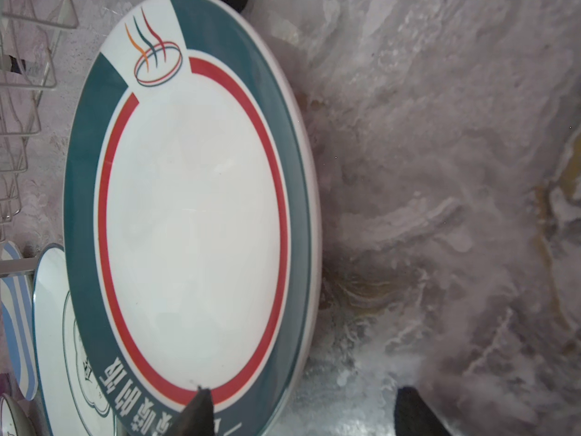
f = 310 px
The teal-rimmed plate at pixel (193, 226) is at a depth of 6 inches.
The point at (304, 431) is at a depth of 5 inches.
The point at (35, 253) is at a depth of 16 inches.
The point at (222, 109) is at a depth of 6 inches.
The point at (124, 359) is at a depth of 7 inches.
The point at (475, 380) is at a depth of 3 inches.
